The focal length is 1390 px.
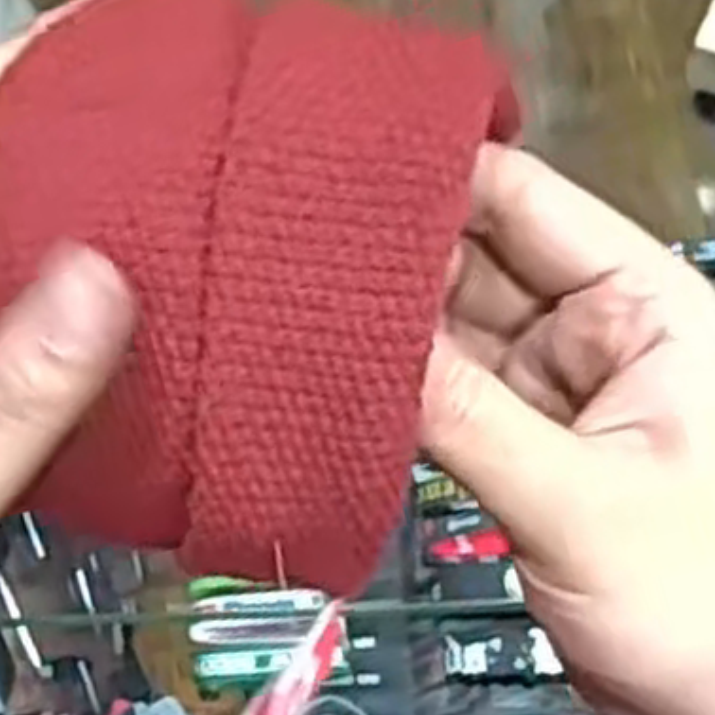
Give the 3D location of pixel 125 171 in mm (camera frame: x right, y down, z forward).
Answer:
(-47, -37, 284)

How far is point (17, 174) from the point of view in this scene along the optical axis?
29.3 cm

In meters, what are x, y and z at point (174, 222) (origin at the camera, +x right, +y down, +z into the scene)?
(-0.036, -0.026, 0.278)

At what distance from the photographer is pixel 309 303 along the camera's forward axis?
277 millimetres

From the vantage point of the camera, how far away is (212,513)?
0.294m

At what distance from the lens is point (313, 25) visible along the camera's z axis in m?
0.306

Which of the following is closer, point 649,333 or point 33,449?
point 33,449

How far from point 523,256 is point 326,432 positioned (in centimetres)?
7.4

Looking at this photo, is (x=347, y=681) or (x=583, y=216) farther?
(x=347, y=681)

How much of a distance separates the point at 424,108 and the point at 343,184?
24mm

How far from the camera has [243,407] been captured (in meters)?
0.283

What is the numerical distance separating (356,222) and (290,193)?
0.047 ft

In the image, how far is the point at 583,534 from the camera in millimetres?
299

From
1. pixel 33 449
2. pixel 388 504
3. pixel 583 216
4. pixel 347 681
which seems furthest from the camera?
pixel 347 681

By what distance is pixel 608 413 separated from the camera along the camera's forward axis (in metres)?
0.318

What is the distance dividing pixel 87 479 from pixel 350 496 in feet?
0.195

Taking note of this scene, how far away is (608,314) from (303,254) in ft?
0.270

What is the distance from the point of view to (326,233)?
0.277m

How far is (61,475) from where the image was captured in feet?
1.001

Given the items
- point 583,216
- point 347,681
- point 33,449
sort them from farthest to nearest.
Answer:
point 347,681, point 583,216, point 33,449

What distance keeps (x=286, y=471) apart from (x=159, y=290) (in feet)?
0.151

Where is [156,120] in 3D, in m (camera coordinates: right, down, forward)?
(-0.041, -0.047, 0.286)
